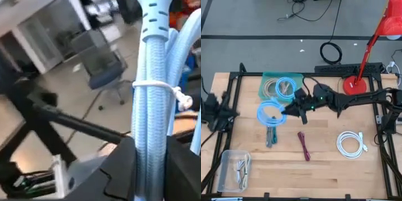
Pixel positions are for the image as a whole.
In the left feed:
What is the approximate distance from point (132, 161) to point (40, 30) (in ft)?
18.828

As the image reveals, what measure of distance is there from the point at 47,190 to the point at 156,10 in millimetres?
663

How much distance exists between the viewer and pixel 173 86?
3.81 inches

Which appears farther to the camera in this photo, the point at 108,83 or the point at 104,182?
the point at 108,83

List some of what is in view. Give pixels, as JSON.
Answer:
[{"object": "light blue cable", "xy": [153, 78]}]

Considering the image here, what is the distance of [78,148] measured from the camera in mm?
2873

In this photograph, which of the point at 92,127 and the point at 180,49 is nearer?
the point at 180,49

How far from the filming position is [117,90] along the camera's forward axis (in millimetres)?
3504

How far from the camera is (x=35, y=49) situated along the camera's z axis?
563.2cm

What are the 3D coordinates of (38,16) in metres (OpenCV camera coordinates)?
(-1.280, -1.748, 5.361)

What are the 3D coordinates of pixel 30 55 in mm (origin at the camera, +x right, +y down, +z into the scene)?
(-1526, -988, 5687)

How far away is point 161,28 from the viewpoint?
9.5cm

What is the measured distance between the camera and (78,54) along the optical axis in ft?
11.343

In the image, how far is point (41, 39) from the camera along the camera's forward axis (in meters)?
5.543

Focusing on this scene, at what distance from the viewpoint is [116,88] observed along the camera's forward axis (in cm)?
347.6

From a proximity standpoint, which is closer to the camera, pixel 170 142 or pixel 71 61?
pixel 170 142
